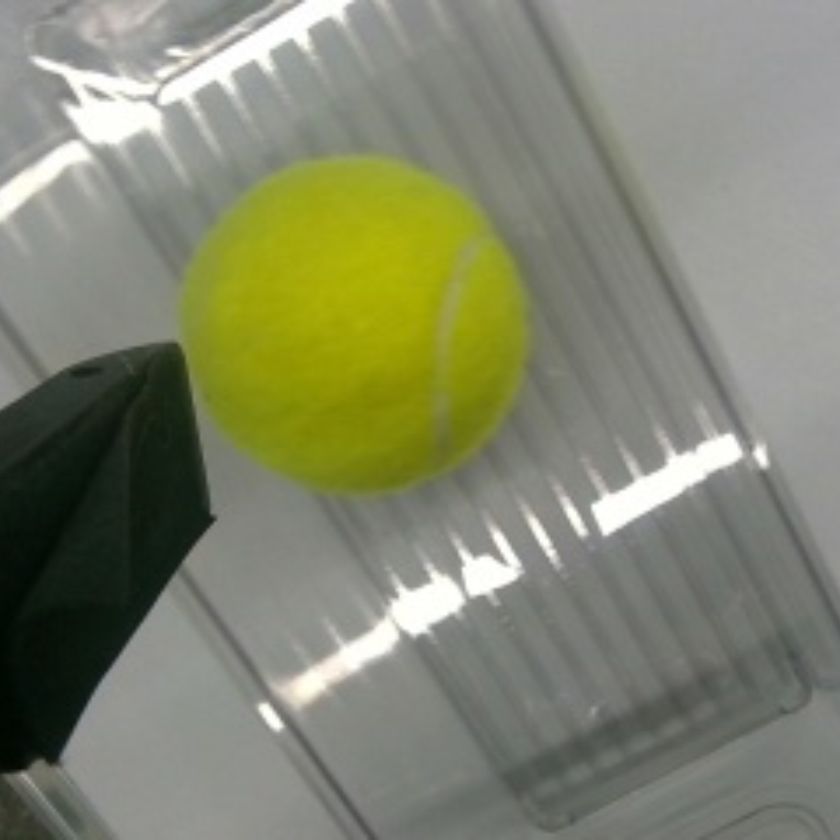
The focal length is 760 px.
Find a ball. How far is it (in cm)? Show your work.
Pixel: (351, 323)
Edges: (234, 203), (477, 445)
Apparent span = √((477 - 234)² + (445 - 203)²) = 343 px
Real span ≈ 6.8 cm
Depth = focal length · real span / apparent span = 760 · 6.8 / 343 = 15.1 cm
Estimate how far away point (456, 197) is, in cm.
15.6
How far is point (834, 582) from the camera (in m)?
0.215
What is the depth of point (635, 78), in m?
0.184
